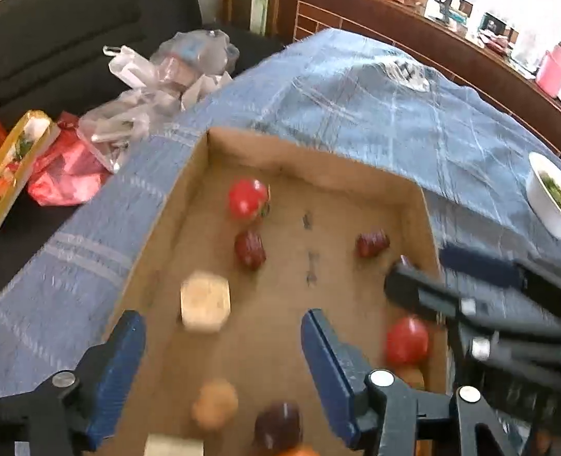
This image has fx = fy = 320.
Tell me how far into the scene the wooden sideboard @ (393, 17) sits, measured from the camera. 0.737 m
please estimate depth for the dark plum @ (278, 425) 0.150 m
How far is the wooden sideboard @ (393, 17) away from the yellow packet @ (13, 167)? 1.092 m
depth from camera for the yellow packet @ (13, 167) 0.553 m
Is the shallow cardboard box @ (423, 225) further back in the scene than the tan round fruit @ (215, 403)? yes
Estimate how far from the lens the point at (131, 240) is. 0.212 m
